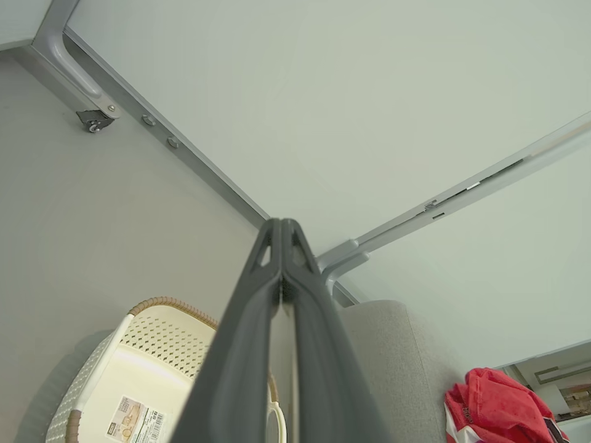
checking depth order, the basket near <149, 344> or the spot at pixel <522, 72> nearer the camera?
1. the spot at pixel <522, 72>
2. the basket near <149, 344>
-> 2
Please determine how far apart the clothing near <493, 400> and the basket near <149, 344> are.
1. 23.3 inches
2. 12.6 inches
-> 1
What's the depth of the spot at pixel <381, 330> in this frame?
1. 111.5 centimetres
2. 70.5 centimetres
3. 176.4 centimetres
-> 2
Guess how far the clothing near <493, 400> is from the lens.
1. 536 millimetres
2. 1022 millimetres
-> 1
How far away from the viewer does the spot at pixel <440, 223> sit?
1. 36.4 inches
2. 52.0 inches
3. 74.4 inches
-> 1
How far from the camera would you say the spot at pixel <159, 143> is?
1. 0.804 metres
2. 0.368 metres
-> 1
